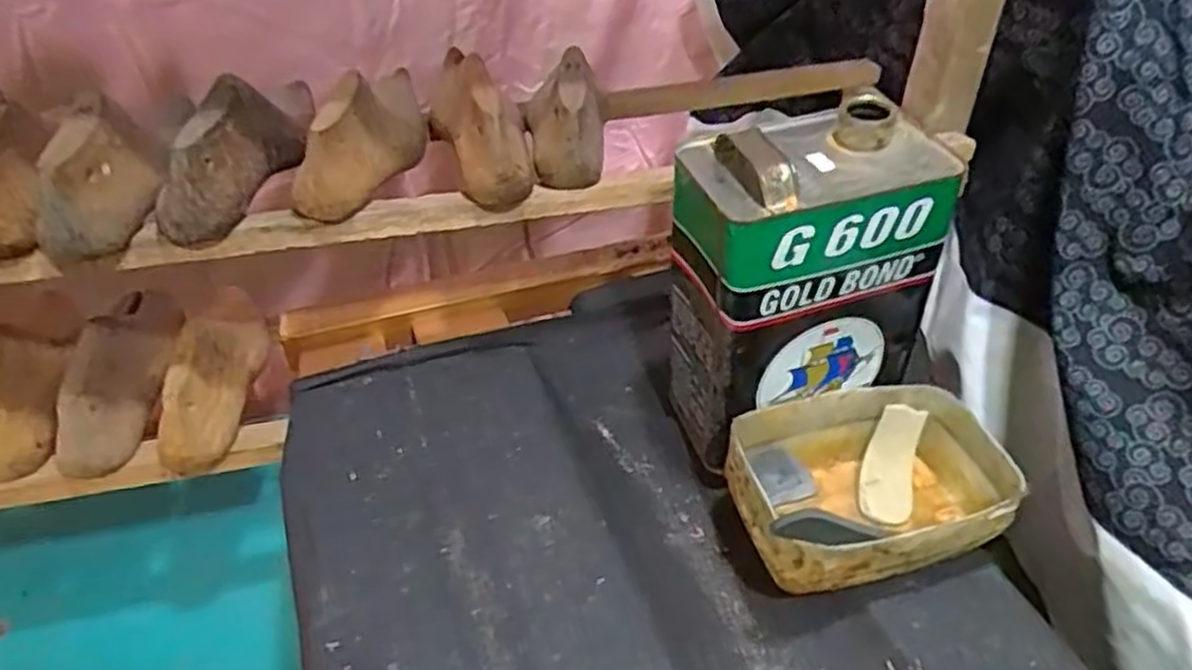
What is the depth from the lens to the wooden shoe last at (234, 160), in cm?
59.5
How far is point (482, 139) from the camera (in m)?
0.585
